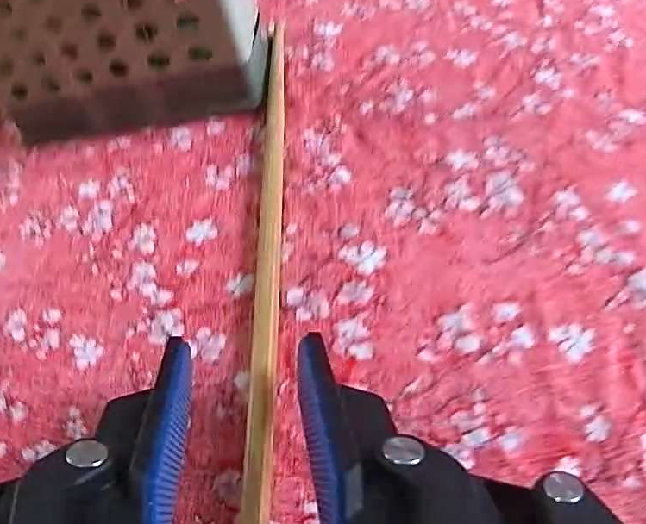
(1) So how far away from us is the spot at pixel [542, 41] in this picture? Answer in metres.
Solution: 0.217
(2) So how far away from us is the spot at pixel [81, 76] in this picture? Answer in metres.
Solution: 0.199
(3) So how far away from us is the spot at pixel [417, 453] in this picture? Answer in metres.
Solution: 0.082
(4) So how far away from us is the spot at pixel [247, 239] in this picture? Answer in metres.
Solution: 0.176
